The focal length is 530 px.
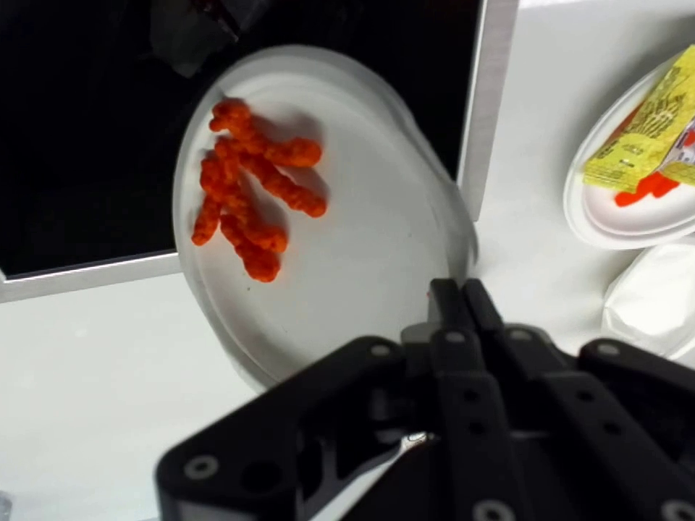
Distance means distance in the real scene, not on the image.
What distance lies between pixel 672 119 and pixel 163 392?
0.378 meters

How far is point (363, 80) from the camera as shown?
0.528ft

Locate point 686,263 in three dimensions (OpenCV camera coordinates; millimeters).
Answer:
(255, 2, 395)

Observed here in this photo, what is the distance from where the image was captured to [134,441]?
0.449 m

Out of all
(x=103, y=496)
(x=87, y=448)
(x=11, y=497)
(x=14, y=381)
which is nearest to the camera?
(x=14, y=381)

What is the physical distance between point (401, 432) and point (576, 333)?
0.383 metres

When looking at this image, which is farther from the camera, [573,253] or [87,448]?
[87,448]

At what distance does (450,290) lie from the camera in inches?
6.23

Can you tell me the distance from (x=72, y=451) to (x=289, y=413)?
42.4 centimetres

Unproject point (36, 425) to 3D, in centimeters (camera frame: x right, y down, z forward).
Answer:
(-23.3, 12.4, 40.3)

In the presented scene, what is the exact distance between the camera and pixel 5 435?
405mm

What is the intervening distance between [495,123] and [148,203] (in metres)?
0.190

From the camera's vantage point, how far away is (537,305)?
0.416 m

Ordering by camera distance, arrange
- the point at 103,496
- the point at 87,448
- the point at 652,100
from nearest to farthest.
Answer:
the point at 652,100 < the point at 87,448 < the point at 103,496

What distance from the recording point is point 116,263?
298 millimetres

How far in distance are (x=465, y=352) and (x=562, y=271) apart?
29.7 centimetres

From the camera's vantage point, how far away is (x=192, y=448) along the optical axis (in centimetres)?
9.1

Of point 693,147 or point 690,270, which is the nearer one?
point 693,147

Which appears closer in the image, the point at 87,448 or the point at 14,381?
the point at 14,381

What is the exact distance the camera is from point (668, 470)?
7.5cm

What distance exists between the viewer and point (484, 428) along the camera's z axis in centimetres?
8.8

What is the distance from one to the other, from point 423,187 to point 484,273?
8.71 inches

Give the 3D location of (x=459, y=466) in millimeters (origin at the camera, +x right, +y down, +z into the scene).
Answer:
(16, 30, 77)
